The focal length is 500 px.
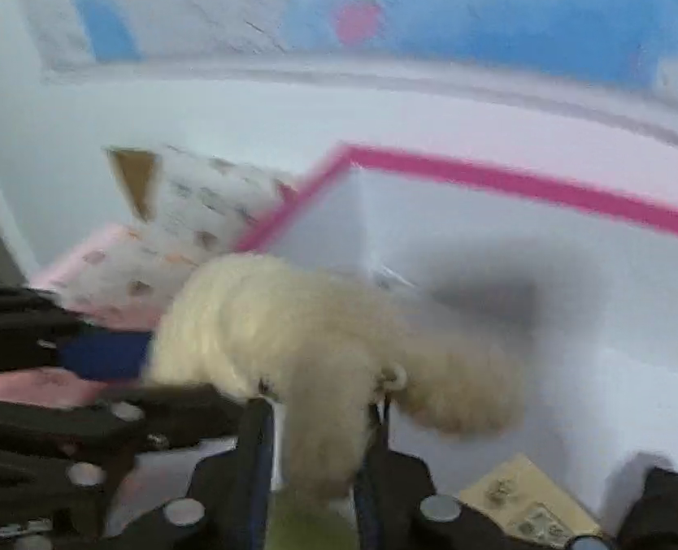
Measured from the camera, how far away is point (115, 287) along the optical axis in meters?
0.398

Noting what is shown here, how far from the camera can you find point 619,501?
19.4cm

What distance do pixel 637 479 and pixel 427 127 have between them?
22.8cm

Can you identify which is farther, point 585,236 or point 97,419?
point 585,236

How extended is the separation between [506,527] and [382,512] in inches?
4.80

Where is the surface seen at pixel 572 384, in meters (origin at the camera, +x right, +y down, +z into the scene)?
(0.129, 0.059, 0.249)

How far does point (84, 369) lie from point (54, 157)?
69.6cm

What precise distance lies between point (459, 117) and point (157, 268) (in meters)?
0.279

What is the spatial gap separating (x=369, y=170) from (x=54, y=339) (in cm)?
18.7

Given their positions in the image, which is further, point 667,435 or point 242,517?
point 667,435

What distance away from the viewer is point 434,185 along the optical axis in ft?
0.841

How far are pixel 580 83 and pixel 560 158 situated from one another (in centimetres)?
4.6

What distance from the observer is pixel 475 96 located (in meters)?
0.256

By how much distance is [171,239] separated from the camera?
1.459 feet

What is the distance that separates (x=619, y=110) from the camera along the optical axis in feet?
0.686

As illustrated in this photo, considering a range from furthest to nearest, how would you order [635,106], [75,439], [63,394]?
[63,394] > [635,106] > [75,439]

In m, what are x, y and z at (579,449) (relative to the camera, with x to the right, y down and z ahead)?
(0.122, 0.086, 0.220)

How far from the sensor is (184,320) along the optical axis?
14.8 centimetres

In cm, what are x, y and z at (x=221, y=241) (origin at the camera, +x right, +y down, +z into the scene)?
(-10.1, -2.9, 42.3)

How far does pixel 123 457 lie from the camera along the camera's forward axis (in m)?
0.106

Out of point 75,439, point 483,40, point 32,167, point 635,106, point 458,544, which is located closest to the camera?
point 458,544

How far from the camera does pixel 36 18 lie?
491 mm

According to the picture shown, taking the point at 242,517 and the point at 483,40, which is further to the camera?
the point at 483,40
